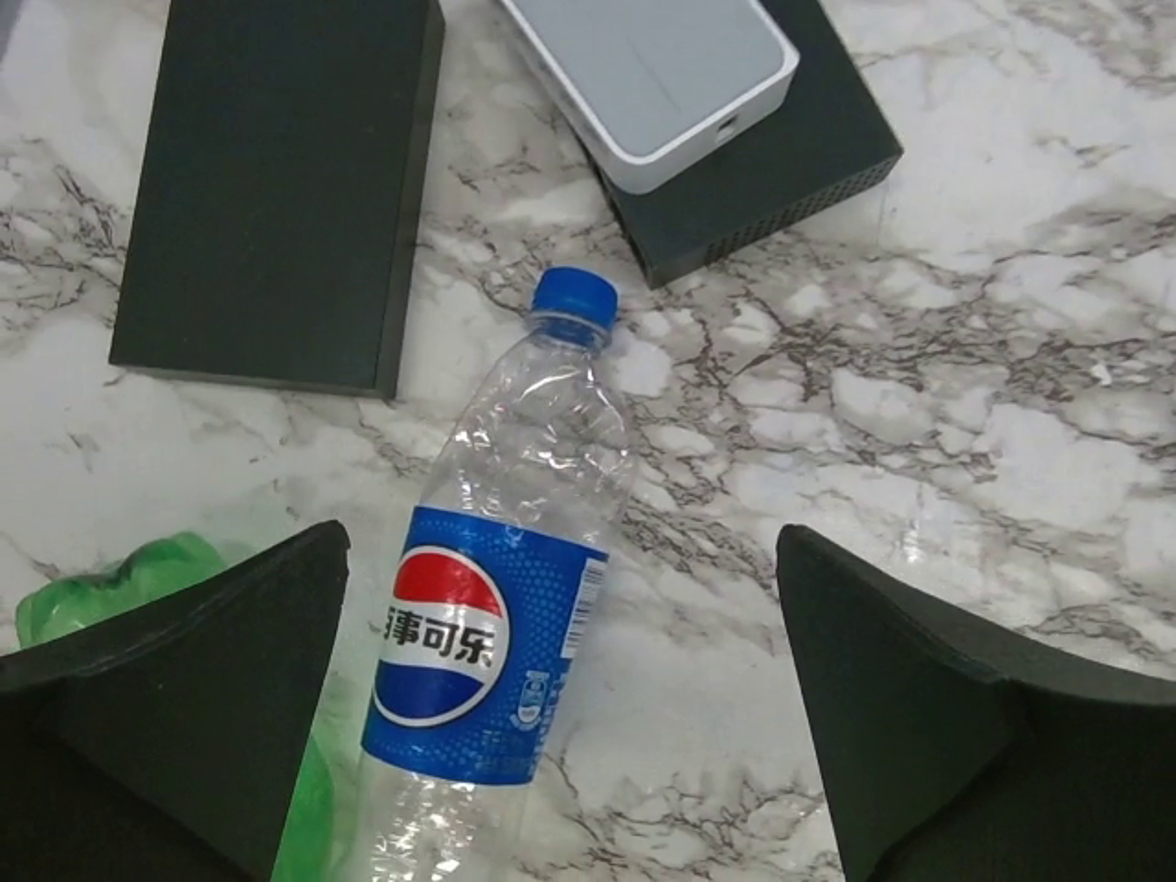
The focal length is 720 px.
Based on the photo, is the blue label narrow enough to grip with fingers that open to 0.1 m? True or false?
true
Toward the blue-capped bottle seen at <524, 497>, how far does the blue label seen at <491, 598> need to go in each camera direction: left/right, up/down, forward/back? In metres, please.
right 0.008 / up 0.029 / forward 0.017
